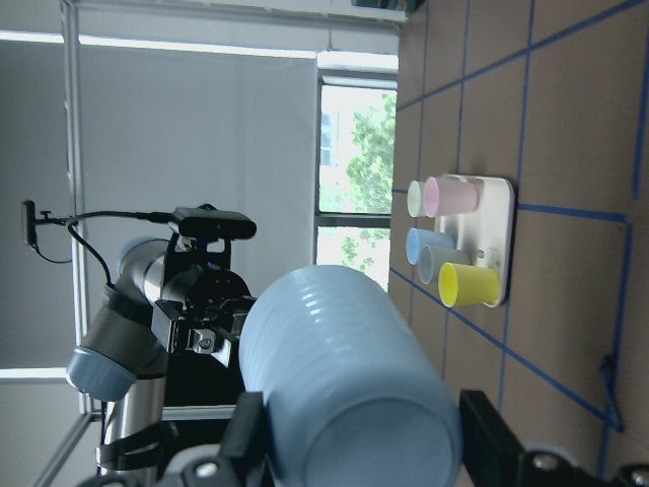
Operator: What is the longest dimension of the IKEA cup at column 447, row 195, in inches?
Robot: Maybe 3.9 inches.
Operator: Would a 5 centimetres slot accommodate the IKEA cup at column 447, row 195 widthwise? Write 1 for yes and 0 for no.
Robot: 0
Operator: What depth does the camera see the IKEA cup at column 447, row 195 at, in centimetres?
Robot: Approximately 85.9 centimetres.
